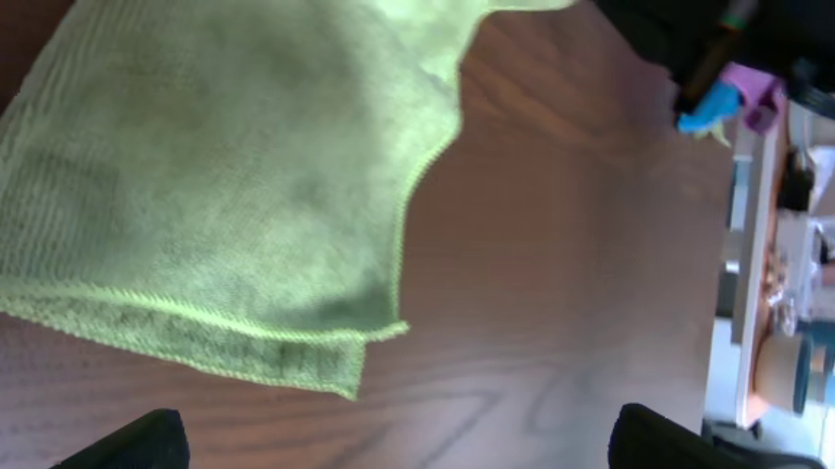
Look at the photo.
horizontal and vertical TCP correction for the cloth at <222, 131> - left by 5 cm, up by 4 cm
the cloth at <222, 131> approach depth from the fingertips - 8 cm
